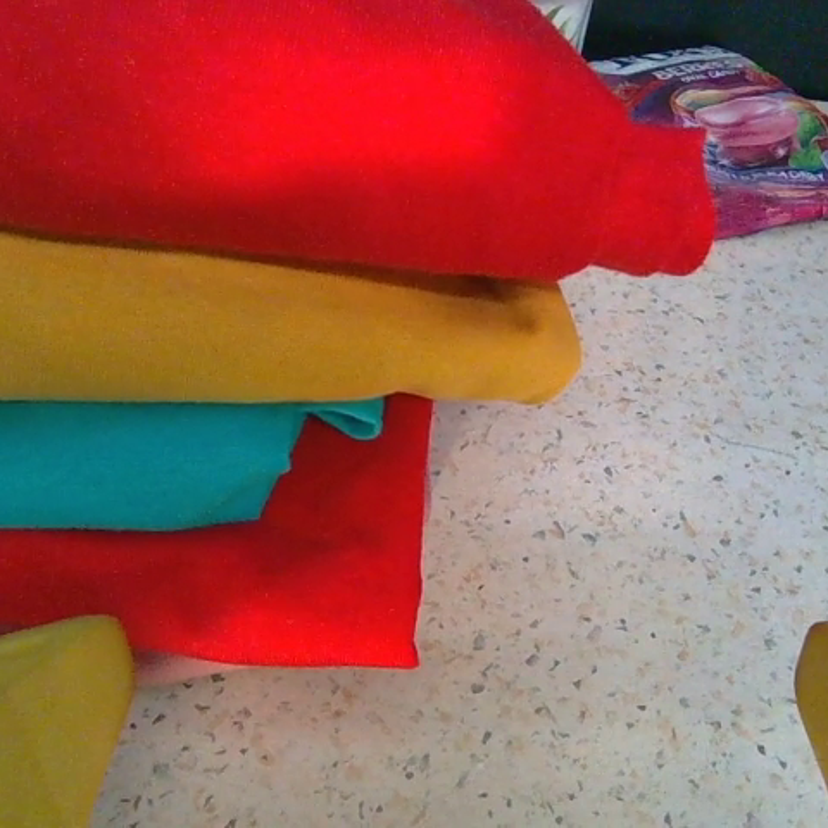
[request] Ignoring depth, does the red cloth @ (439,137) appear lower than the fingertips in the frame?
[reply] no
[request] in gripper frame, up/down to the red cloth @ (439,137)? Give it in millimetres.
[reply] up 65 mm
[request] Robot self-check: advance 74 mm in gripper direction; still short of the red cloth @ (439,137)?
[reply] no
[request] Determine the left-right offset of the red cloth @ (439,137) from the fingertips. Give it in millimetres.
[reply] left 4 mm
